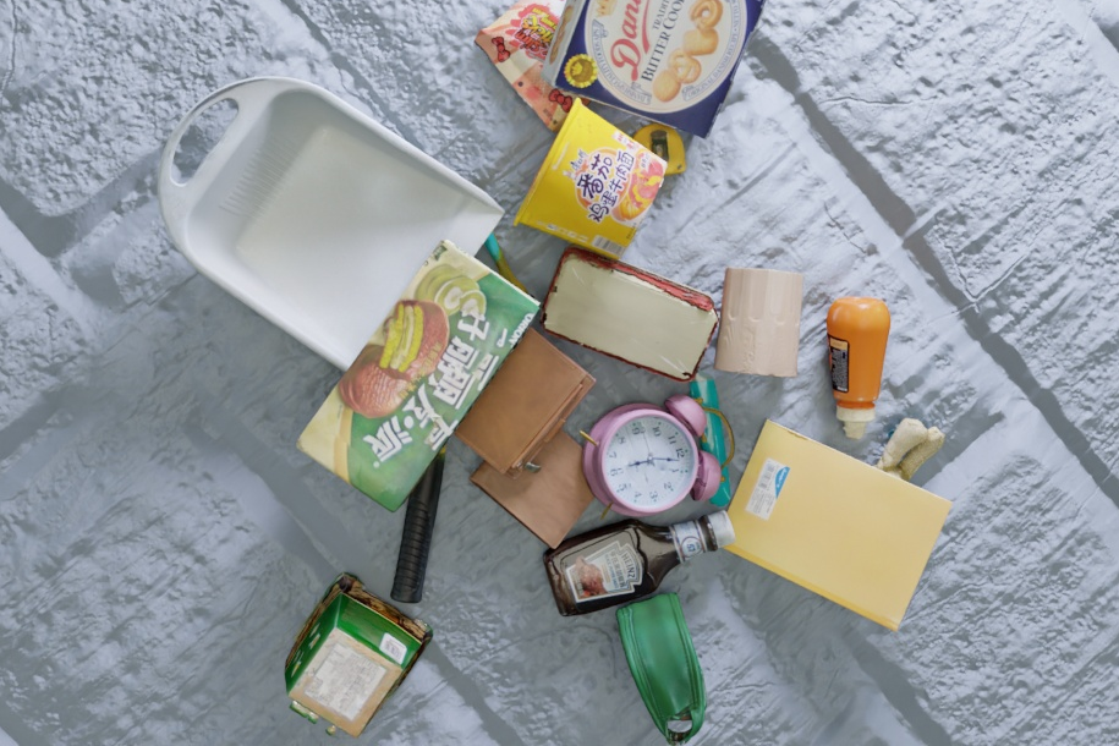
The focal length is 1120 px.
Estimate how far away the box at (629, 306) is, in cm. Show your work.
Edge pixels: (550, 283), (709, 344)
Actual size: about 17.1 cm
Size in pixels = sqrt((709 - 550)^2 + (344 - 283)^2) = 170 px
Depth = focal length * actual size / size in pixels = 1120 * 17.1 / 170 = 112.7 cm
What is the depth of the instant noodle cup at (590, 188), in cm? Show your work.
Edge pixels: (579, 99), (516, 224)
Actual size: about 13.6 cm
Size in pixels = sqrt((579 - 516)^2 + (224 - 99)^2) = 140 px
Depth = focal length * actual size / size in pixels = 1120 * 13.6 / 140 = 108.8 cm
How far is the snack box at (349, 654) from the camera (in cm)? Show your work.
Edge pixels: (387, 602), (308, 720)
Actual size: about 13.8 cm
Size in pixels = sqrt((387 - 308)^2 + (720 - 602)^2) = 142 px
Depth = focal length * actual size / size in pixels = 1120 * 13.8 / 142 = 108.8 cm
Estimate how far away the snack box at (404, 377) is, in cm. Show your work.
Edge pixels: (492, 270), (343, 481)
Actual size: about 24.3 cm
Size in pixels = sqrt((492 - 343)^2 + (481 - 270)^2) = 258 px
Depth = focal length * actual size / size in pixels = 1120 * 24.3 / 258 = 105.5 cm
